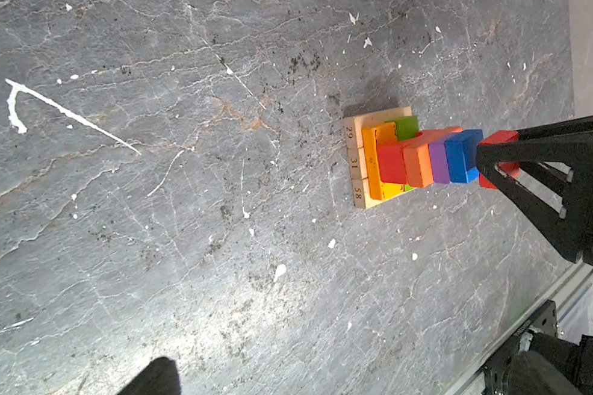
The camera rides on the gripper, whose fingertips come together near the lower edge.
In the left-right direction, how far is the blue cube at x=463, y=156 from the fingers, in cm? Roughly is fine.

8 centimetres right

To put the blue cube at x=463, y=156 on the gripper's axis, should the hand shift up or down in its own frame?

down

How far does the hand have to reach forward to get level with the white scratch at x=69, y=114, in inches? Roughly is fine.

approx. 6 inches

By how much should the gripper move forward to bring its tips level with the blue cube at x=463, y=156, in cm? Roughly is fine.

approx. 19 centimetres

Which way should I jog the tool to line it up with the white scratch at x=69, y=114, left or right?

left

